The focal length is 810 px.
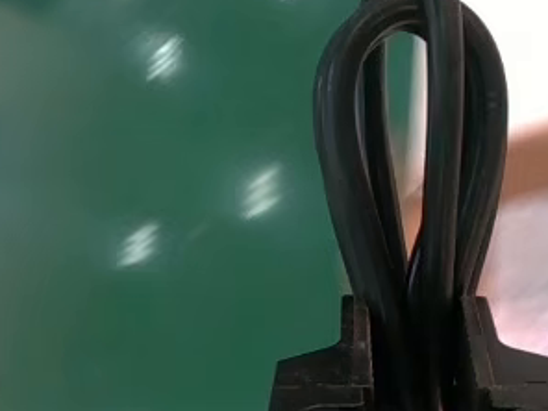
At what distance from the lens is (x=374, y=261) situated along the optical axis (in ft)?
0.513

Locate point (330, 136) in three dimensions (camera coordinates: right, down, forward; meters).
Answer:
(0.011, -0.013, 0.160)

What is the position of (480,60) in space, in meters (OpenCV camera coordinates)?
(0.041, -0.029, 0.161)

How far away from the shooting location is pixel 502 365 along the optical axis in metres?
0.137

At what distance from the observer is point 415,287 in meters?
0.157

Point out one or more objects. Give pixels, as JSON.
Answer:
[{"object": "cable", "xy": [411, 115]}]

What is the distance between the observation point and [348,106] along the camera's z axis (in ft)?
0.522

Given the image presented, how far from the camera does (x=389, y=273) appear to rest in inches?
6.16

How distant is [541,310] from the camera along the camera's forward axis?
1.137 ft

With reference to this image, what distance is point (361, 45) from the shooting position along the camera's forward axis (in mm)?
160

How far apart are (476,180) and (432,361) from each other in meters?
0.038

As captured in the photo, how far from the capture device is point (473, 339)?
5.60 inches
